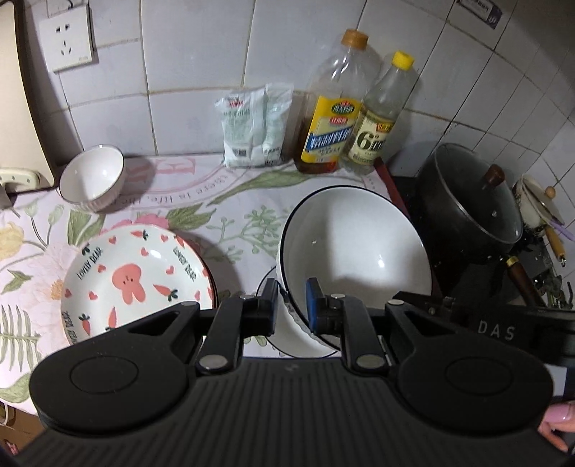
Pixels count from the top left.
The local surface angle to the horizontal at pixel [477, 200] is 87°.
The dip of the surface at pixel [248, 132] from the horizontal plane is 65°.
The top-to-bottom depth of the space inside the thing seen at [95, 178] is 5 cm.
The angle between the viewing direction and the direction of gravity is 33°.
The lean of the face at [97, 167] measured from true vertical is 37°.
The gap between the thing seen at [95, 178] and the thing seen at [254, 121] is 16 cm.
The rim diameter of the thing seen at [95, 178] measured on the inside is 11 cm.
